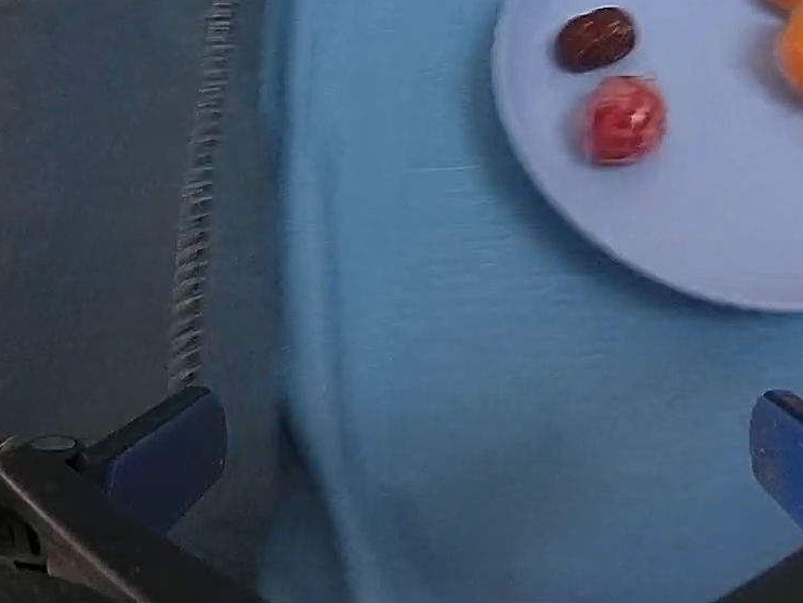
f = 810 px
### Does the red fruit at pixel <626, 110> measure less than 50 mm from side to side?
Yes.

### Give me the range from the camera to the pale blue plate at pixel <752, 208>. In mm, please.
Around 282 mm.

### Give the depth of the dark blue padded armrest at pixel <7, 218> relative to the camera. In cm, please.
I'd estimate 17.0 cm.

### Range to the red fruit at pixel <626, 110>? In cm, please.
About 27.8 cm from the camera.

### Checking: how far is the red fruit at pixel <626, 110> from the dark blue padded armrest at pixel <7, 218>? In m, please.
Approximately 0.200 m.

